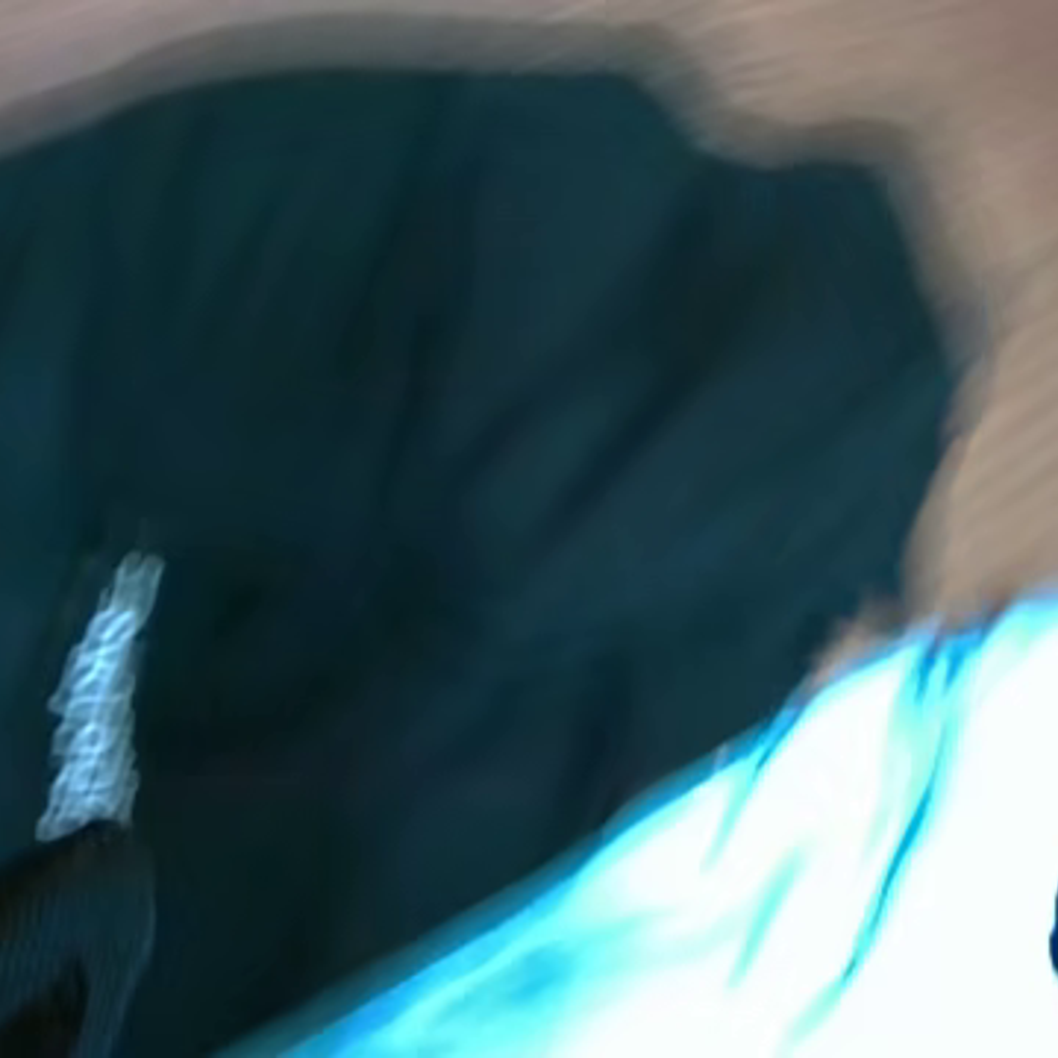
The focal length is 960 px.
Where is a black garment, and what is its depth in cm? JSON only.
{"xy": [365, 336], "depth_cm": 25.7}
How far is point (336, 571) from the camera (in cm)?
23.7
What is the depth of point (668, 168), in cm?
28.2
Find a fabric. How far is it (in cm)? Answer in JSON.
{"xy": [803, 912], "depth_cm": 28.3}
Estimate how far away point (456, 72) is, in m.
0.27
